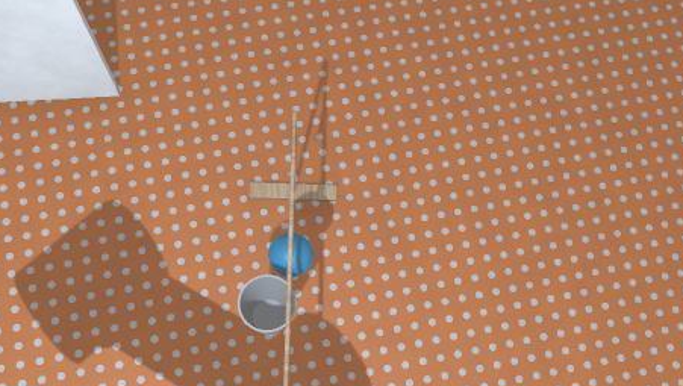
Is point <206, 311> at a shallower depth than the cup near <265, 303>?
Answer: Nope.
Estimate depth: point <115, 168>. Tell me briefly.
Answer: Roughly 1.31 metres from the viewpoint.
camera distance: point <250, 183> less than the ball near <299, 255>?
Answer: Nope.
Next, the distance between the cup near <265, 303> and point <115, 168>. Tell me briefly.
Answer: My estimate is 0.44 metres.
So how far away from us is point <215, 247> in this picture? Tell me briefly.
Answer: About 1.27 metres.
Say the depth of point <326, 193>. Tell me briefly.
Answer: 1.31 metres from the camera.
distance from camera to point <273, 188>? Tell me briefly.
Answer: Close to 1.31 metres.
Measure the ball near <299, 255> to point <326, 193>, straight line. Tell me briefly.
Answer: Roughly 0.31 metres in a straight line.
